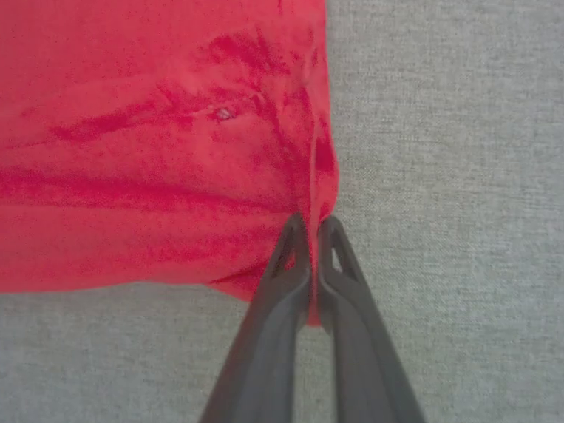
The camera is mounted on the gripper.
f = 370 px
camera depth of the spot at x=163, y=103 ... 5.2 inches.
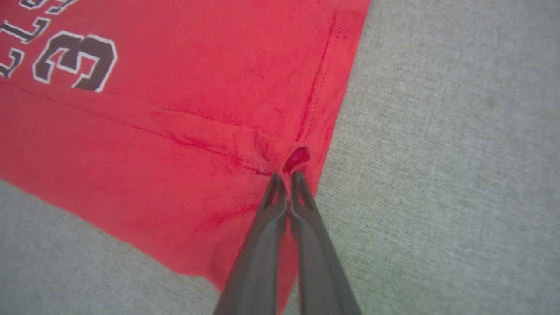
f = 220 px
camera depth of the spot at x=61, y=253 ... 5.0 inches.
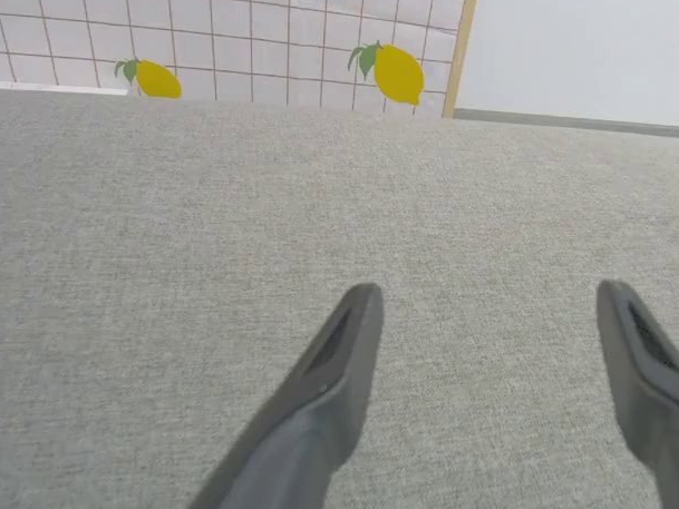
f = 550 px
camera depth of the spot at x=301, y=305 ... 8.0 inches.
